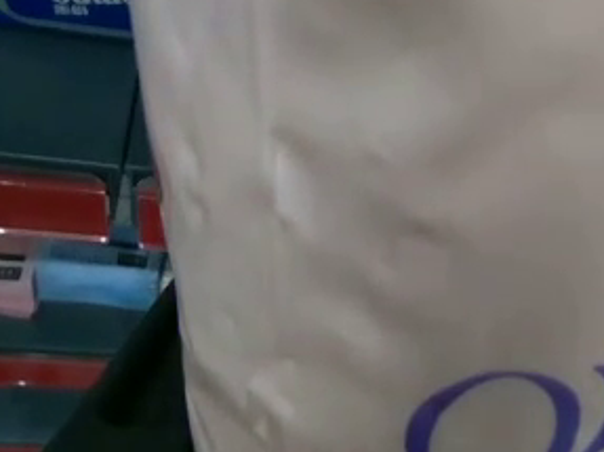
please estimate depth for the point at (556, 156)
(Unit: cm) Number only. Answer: 5.0
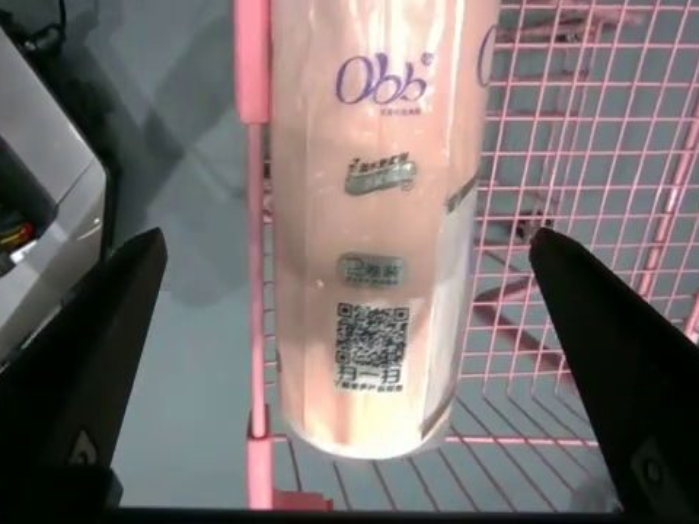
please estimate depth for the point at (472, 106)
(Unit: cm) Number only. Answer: 16.9
